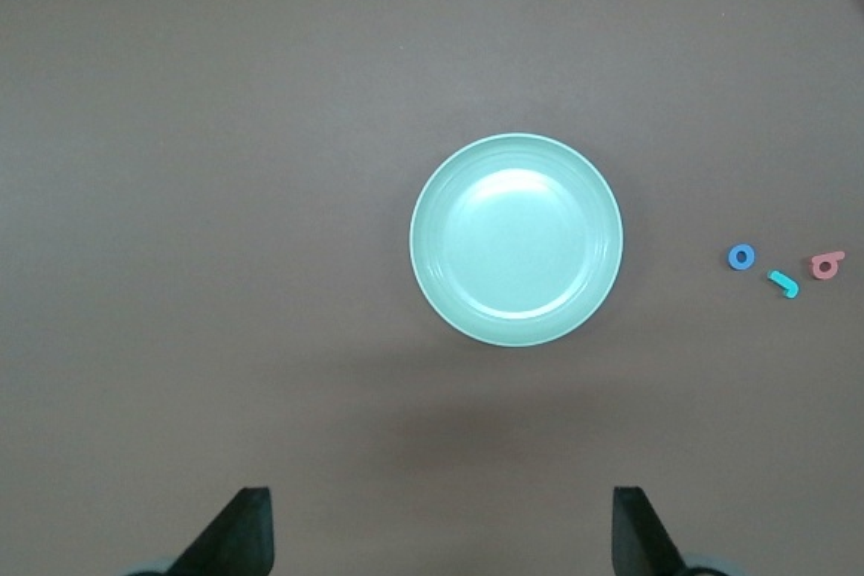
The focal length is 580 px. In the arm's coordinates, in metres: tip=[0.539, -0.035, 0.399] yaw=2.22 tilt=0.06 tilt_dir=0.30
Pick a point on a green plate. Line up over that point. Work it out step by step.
Green plate: pixel (516, 219)
Going straight down, the gripper lands at: (479, 284)
Gap right in the picture ≈ 0.037 m
Gap up in the picture ≈ 0.062 m
Picture right, in the arm's axes = (cos(yaw), sin(yaw)) = (cos(2.22), sin(2.22)) = (-0.605, 0.797)
Picture up, in the arm's axes = (-sin(yaw), cos(yaw)) = (-0.797, -0.605)
Move = gap right × picture right + gap up × picture up = 0.037 × (-0.605, 0.797) + 0.062 × (-0.797, -0.605) = (-0.072, -0.008) m
Target = tip + move = (0.539, -0.035) + (-0.072, -0.008) = (0.467, -0.043) m
Length of the move = √((-0.072)² + (-0.008)²) = 0.072 m
Already lined up (within 0.02 m)? 0.072 ≥ 0.02, so no
